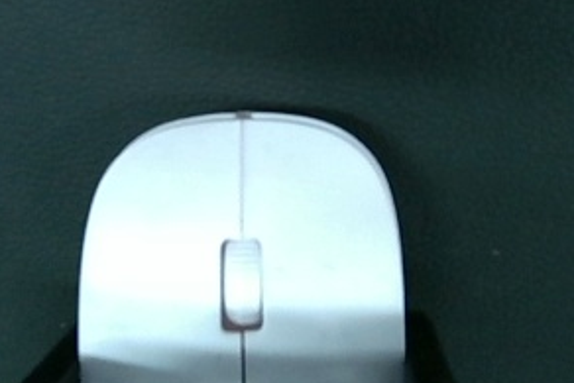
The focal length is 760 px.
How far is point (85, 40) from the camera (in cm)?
15.0
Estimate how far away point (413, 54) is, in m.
0.147
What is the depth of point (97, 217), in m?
0.132
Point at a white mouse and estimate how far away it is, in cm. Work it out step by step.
Pixel: (240, 328)
Edge pixels: (79, 330), (403, 330)
Apparent size = 403 − 79 = 324 px
Actual size ≈ 5.6 cm
Depth = focal length × actual size / apparent size = 760 × 5.6 / 324 = 13.1 cm
